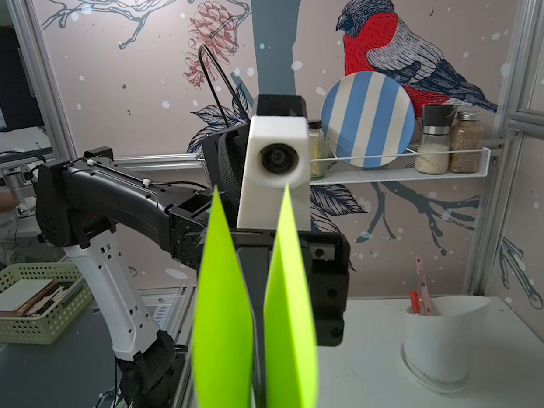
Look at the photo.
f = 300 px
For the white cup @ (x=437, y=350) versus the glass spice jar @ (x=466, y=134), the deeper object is the glass spice jar.
